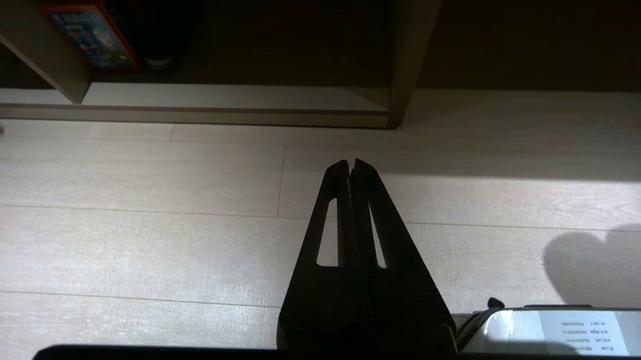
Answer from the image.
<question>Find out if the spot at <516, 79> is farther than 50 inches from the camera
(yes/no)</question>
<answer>no</answer>
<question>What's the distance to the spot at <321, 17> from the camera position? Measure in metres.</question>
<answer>About 0.921 metres.</answer>
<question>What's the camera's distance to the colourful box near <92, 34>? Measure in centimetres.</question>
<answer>Maybe 76.0 centimetres.</answer>
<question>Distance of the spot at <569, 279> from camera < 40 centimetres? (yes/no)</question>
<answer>no</answer>
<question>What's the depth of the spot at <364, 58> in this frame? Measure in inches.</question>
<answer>About 33.6 inches.</answer>
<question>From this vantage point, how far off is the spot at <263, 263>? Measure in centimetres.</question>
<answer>It's roughly 72.9 centimetres from the lens.</answer>
